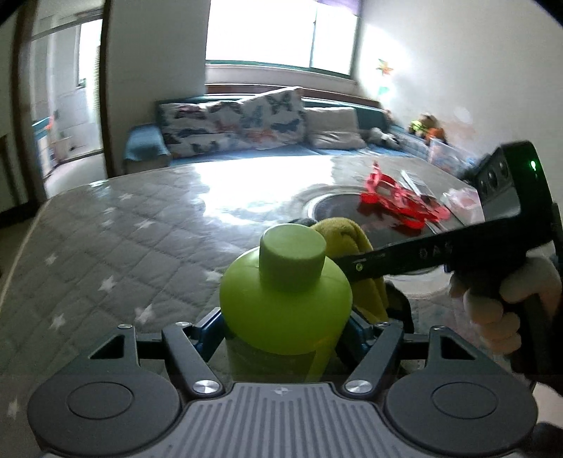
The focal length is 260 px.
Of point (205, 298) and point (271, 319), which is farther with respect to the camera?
point (205, 298)

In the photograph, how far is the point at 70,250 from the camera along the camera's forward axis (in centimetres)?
27.3

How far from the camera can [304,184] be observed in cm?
50.2

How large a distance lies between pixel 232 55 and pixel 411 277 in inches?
112.37

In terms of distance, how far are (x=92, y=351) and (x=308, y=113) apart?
222.1 cm

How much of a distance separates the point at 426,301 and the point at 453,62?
261.2cm

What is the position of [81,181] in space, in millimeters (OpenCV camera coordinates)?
(-1994, -676, 1959)

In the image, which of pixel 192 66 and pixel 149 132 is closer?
pixel 149 132

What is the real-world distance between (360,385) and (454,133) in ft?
8.721

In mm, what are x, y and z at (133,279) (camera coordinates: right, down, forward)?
(-163, 33, 254)

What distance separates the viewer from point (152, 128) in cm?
136.3

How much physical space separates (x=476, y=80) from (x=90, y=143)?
4.587 metres

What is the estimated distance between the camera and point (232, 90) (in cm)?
195.4

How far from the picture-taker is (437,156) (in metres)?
1.951

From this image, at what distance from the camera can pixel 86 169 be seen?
2.208m

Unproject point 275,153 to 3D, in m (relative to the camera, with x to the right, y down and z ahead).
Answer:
(-0.051, -0.655, 1.697)

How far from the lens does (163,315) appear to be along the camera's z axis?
22.5 centimetres

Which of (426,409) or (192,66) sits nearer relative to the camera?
(426,409)

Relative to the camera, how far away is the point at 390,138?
222.6 centimetres

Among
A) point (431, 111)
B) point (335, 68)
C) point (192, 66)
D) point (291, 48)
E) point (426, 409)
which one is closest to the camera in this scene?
point (426, 409)

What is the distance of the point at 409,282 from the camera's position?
303mm

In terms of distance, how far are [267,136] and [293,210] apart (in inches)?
63.81

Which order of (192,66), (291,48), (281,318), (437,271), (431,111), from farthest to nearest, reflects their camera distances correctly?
(291,48), (431,111), (192,66), (437,271), (281,318)
